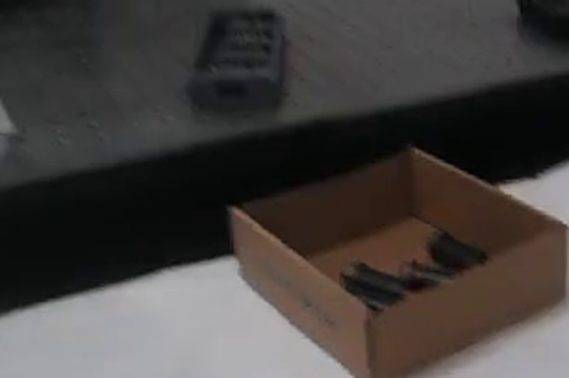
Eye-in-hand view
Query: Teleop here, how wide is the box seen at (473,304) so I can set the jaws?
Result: 17 cm
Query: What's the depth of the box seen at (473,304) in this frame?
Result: 51 cm
